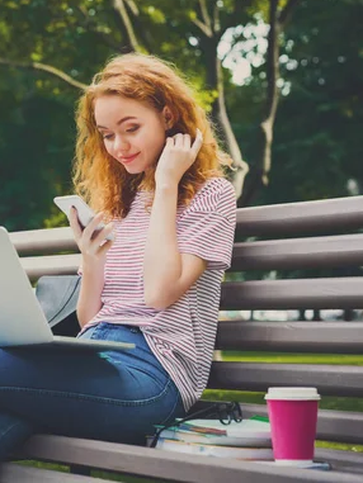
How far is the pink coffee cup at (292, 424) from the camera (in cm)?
242.2
